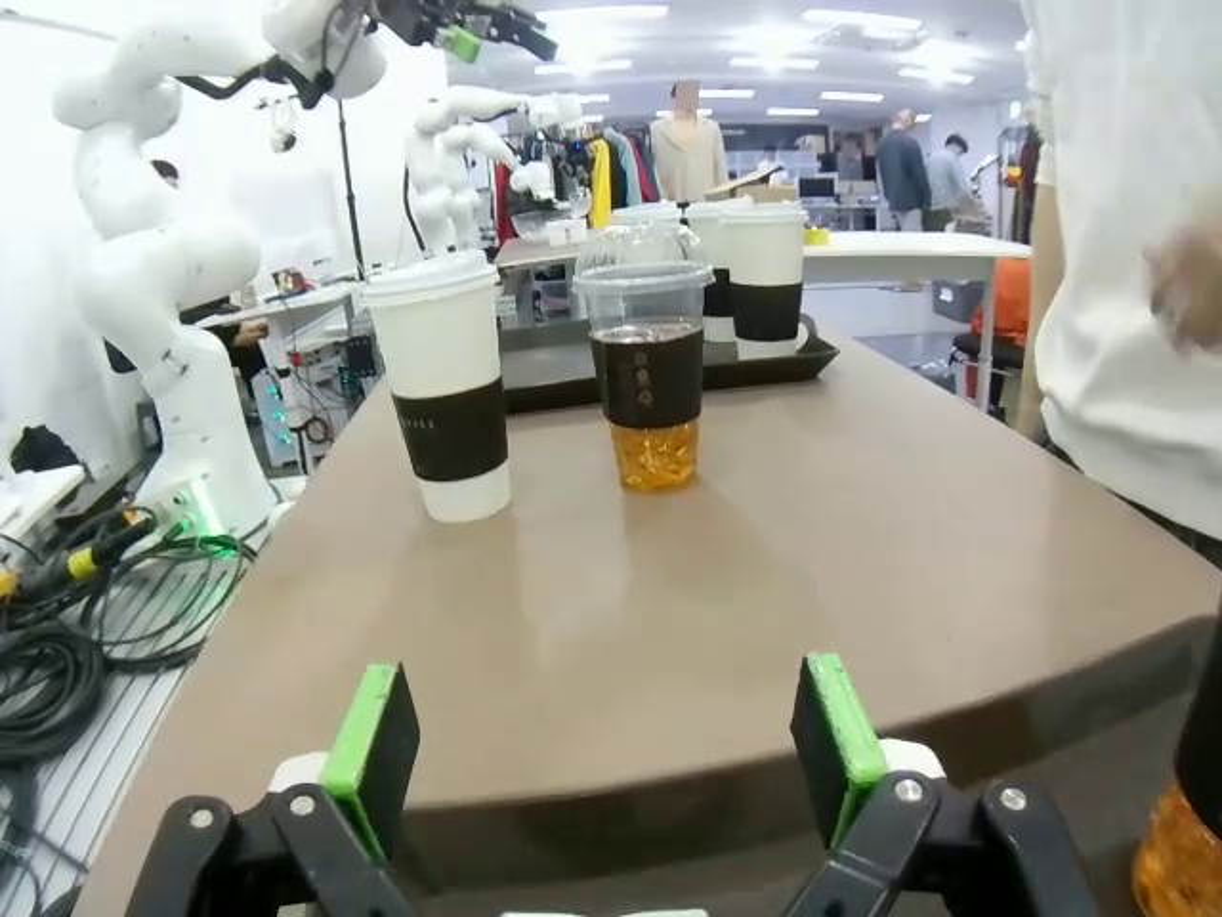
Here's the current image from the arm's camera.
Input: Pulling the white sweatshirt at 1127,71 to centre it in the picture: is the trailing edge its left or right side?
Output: right
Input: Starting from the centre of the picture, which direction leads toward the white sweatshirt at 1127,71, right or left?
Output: right
